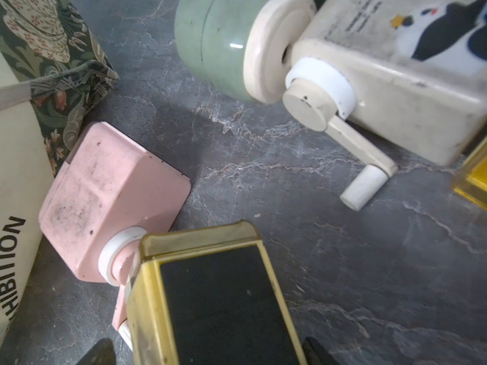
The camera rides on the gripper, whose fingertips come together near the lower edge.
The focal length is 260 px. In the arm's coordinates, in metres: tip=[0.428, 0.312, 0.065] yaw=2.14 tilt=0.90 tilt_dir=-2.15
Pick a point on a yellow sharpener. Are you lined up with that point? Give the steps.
Yellow sharpener: pixel (228, 308)
Where the gripper would land if lowered vertically: (210, 361)
Error right in the image: about 0.014 m
Error up in the image: about 0.017 m
Image right, in the arm's axes = (cos(yaw), sin(yaw)) = (cos(2.14), sin(2.14)) = (-0.539, 0.842)
Image up, in the arm's axes = (-sin(yaw), cos(yaw)) = (-0.842, -0.539)
Move = error right * image right + error up * image up = 0.014 * (-0.539, 0.842) + 0.017 * (-0.842, -0.539) = (-0.022, 0.003) m
Target = tip + move = (0.428, 0.312) + (-0.022, 0.003) = (0.406, 0.315) m
Length of the move = sqrt((-0.022)^2 + 0.003^2) = 0.022 m
Lined up (within 0.02 m)? 0.022 >= 0.02, so no
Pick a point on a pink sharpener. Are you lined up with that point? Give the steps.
Pink sharpener: pixel (106, 201)
Where the gripper would land if lowered vertically: (210, 361)
Error right in the image: about -0.060 m
Error up in the image: about 0.067 m
Image right, in the arm's axes = (cos(yaw), sin(yaw)) = (cos(2.14), sin(2.14)) = (-0.539, 0.842)
Image up, in the arm's axes = (-sin(yaw), cos(yaw)) = (-0.842, -0.539)
Move = error right * image right + error up * image up = -0.060 * (-0.539, 0.842) + 0.067 * (-0.842, -0.539) = (-0.024, -0.087) m
Target = tip + move = (0.428, 0.312) + (-0.024, -0.087) = (0.404, 0.225) m
Length of the move = sqrt((-0.024)^2 + (-0.087)^2) = 0.090 m
Lined up (within 0.02 m)? 0.090 >= 0.02, so no
